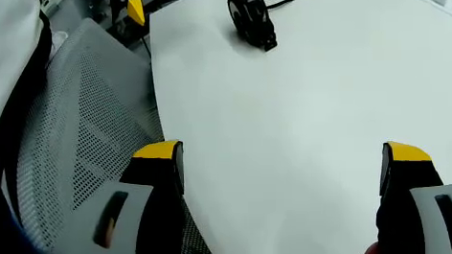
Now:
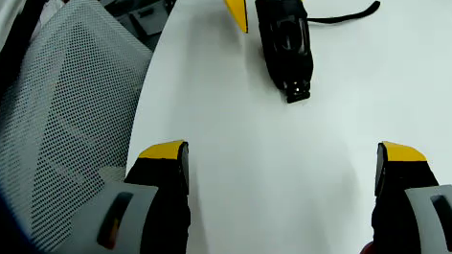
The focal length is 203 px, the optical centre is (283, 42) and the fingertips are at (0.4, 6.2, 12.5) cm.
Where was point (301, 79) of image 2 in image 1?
[269, 35]
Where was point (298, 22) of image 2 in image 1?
[259, 0]
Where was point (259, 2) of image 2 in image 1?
out of view
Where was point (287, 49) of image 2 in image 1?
[257, 16]
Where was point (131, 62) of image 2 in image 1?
[135, 72]
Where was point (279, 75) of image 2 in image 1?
[255, 37]
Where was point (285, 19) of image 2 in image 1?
out of view
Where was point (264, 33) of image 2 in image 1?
[241, 12]
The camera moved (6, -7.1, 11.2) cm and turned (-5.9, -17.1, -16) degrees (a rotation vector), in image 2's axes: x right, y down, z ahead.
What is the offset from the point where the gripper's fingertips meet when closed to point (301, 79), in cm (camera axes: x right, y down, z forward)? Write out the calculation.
In image 1: (269, 35)
Lens distortion: small
With the camera's turn undone = (269, 35) rotated by (5.9, 17.1, 16) degrees = (335, 19)
Disparity in y = 19 - 79 = -60 px
Pixels from centre = 19 - 42 = -23 px
Depth = (focal length × move down - pixels from centre × move ahead) / disparity = (203 × (-7.1) - (-23) × 11.2) / (-60) = (-1441.3 - (-257.6)) / (-60) = -1183.7 / (-60) = 19.7 cm
Right of the camera = (x - centre x) × depth / focal length = (301 - 283) × 19.7 / 203 = 1.7 cm
Down from the camera = (y - centre y) × depth / focal length = (79 - 42) × 19.7 / 203 = 3.6 cm
From the fingertips = (right, down, depth) - fingertips = (1.7, 3.6, 19.7) - (0.4, 6.2, 12.5) = (1.3, -2.6, 7.2) cm
Between the fingers? no
